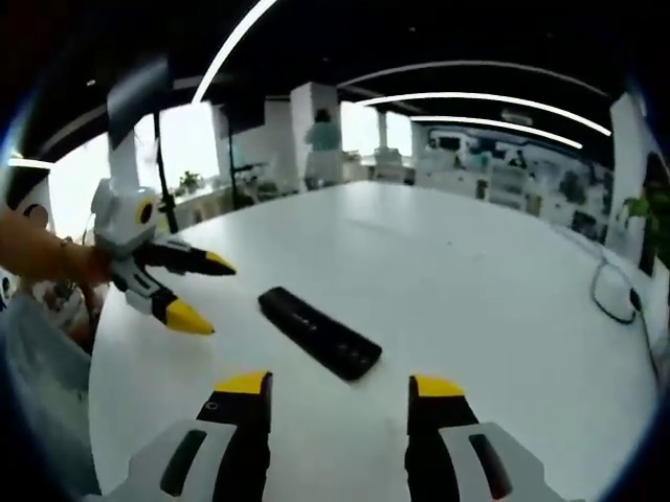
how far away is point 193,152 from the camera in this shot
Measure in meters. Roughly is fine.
2.26 meters
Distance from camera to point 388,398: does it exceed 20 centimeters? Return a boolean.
false
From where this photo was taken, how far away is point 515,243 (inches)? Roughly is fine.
15 inches
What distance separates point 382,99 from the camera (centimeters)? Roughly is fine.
335 centimeters
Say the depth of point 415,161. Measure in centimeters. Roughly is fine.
223 centimeters
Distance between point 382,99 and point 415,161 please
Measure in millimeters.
2332 millimeters
